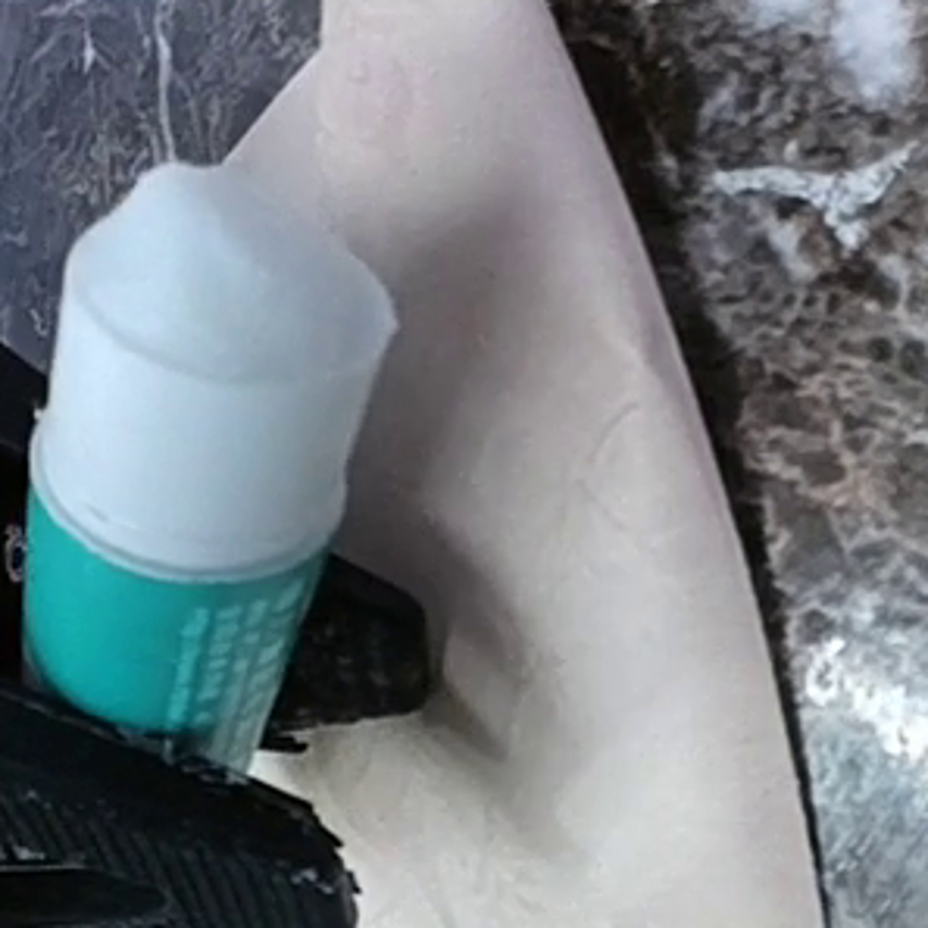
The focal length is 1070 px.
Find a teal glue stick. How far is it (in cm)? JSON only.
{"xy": [223, 329], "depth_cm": 5.8}
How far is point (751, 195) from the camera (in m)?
0.076
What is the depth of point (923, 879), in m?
0.071
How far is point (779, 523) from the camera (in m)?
0.078
